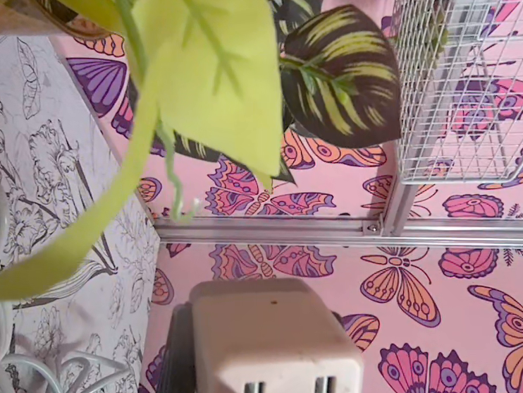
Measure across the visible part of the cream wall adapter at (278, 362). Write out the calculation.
Physical size ≈ 4.2 cm
Opposite edges: (194, 366), (362, 359)
Size in pixels = √((362 - 194)² + (366 - 359)²) = 168 px
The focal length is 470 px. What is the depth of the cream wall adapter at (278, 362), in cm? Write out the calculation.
Distance = focal length · physical size / size in pixels = 470 · 4.2 / 168 = 11.8 cm
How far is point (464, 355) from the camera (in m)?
0.711
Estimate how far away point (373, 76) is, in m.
0.198
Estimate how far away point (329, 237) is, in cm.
80.4
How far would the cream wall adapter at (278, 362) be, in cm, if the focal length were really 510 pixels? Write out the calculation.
Distance = focal length · physical size / size in pixels = 510 · 4.2 / 168 = 12.8 cm
